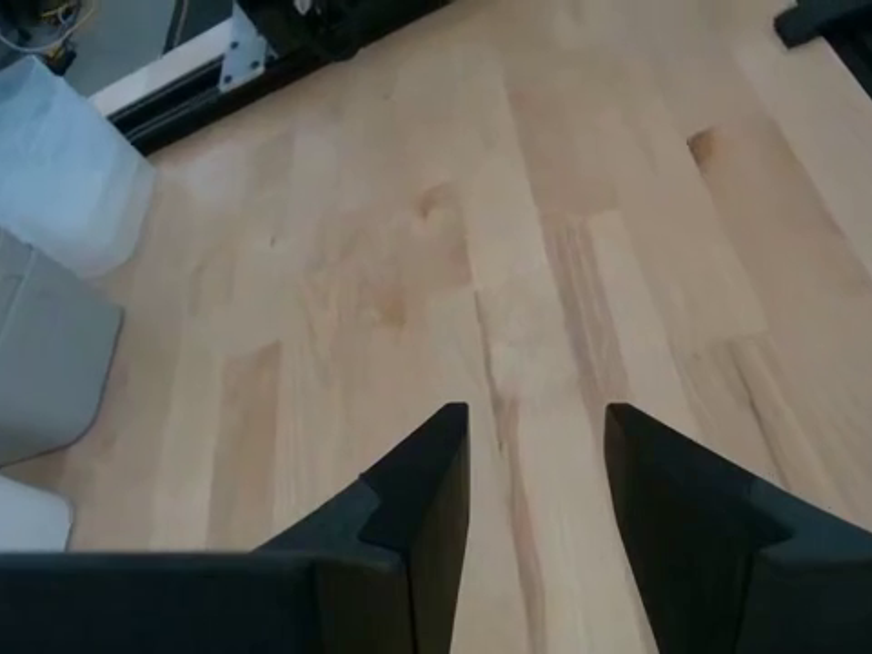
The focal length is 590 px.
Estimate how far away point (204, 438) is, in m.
0.384
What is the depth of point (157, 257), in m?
0.505
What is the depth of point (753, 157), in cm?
31.9
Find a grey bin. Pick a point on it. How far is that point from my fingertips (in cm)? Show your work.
Where the fingertips would meet: at (539, 436), depth: about 11.0 cm
Grey bin: at (0, 406), depth: about 37.8 cm
Forward = object depth - fingertip depth = 37.8 - 11.0 = 26.8 cm
Right of the fingertips: about -32.5 cm
Down from the fingertips: about 2.8 cm
Straight-line distance = sqrt(forward^2 + right^2 + down^2) = sqrt(26.8^2 + (-32.5)^2 + 2.8^2) = 42.2 cm
